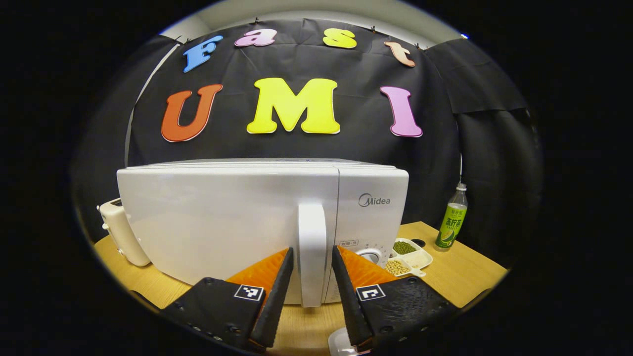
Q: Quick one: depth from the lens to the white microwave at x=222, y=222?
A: 12.3 centimeters.
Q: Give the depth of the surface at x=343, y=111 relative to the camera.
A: 49.3 centimeters.
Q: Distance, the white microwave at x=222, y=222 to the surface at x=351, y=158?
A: 45.8 centimeters.
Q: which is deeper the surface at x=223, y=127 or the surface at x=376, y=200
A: The surface at x=223, y=127.
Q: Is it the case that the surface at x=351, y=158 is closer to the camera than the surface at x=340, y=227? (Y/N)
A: N.
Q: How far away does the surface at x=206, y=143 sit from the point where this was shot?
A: 44.2 centimeters.
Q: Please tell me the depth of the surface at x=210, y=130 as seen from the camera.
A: 44.0 centimeters.
